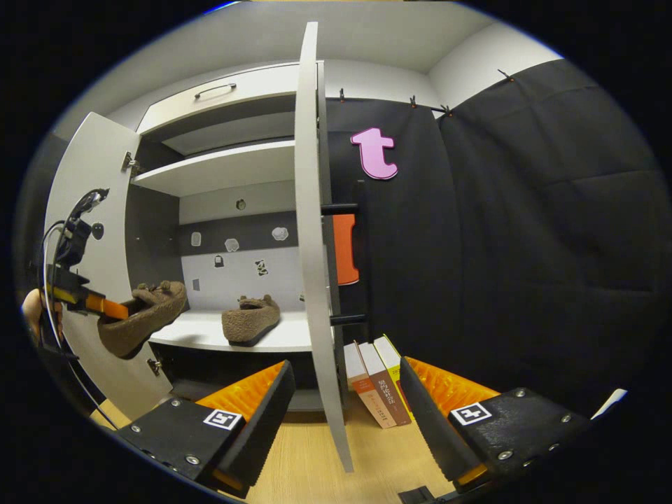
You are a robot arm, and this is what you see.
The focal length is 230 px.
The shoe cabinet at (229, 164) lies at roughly 48.2 centimetres from the camera.
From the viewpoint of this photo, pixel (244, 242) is 69.7 centimetres away.
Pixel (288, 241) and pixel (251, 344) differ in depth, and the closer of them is pixel (251, 344).
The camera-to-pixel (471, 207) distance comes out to 86.4 centimetres.
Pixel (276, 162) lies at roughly 51.9 centimetres from the camera.
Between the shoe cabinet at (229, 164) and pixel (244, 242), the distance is 30.6 centimetres.
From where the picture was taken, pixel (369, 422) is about 45.0 centimetres away.
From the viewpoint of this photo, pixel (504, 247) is 69.8 centimetres away.
